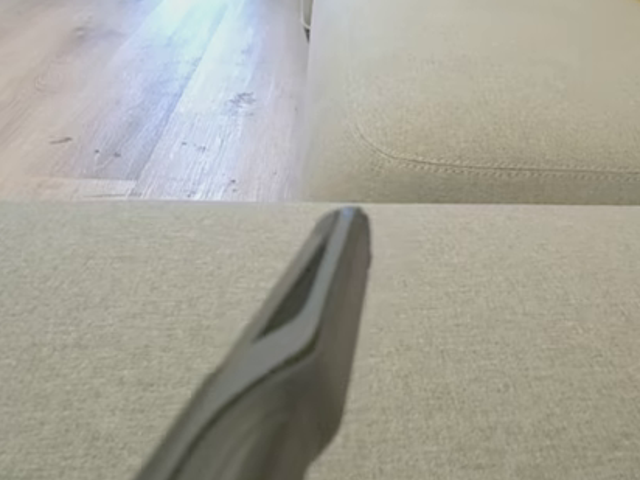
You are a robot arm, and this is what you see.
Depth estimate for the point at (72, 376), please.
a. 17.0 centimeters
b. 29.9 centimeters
b.
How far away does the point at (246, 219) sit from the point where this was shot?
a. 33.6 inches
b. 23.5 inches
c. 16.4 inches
c.
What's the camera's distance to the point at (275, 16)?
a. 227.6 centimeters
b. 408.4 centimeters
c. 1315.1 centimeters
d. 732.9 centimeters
a.
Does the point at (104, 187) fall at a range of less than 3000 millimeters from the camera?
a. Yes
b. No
a.
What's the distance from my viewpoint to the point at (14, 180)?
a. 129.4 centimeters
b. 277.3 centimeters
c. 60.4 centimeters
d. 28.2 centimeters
a.
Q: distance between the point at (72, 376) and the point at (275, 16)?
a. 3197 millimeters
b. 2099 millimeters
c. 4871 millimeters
b.
